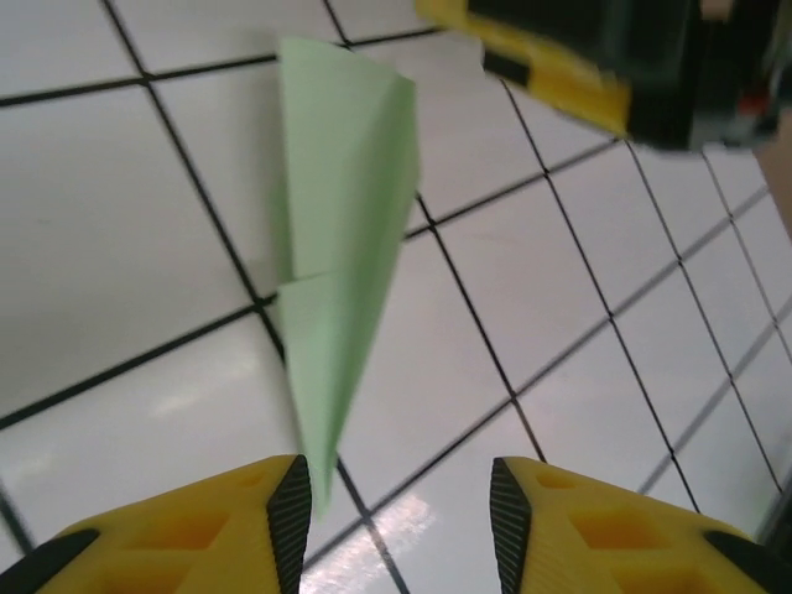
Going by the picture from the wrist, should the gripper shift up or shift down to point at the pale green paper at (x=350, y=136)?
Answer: up
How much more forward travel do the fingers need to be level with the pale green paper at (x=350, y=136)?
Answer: about 16.7 centimeters
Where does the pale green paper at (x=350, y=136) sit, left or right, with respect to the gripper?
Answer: left
